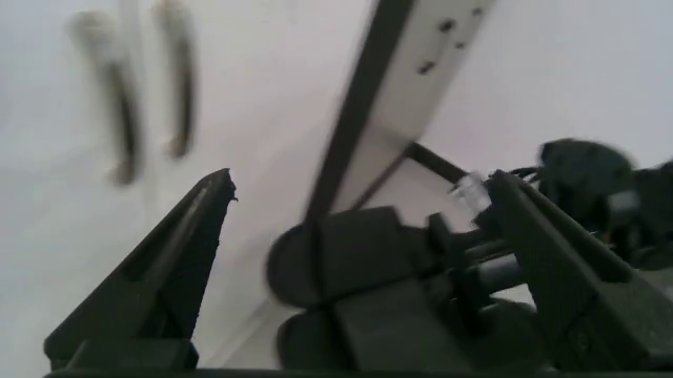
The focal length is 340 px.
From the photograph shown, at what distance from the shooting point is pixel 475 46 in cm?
117.2

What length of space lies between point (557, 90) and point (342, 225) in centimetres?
112.0

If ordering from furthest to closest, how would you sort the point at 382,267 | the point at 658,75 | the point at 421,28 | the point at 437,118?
the point at 437,118 → the point at 658,75 → the point at 421,28 → the point at 382,267

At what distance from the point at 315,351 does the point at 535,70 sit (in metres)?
1.200

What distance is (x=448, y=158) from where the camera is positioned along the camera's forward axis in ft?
4.679

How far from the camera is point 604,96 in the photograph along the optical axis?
1.061 metres

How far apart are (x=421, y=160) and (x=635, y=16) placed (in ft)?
2.607

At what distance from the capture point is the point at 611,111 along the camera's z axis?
1071 millimetres

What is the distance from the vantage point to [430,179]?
57.04 inches

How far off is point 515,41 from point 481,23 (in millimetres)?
127

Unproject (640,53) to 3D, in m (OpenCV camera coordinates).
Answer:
(0.883, -0.403, 0.971)

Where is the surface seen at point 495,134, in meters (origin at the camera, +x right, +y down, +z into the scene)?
(0.609, -0.219, 1.283)

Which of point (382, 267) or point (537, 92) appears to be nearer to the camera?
point (382, 267)

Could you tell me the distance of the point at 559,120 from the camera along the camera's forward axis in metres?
1.155

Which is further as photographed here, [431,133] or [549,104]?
[431,133]

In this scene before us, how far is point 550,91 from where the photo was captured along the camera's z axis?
112.8 cm

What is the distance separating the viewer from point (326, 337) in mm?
299
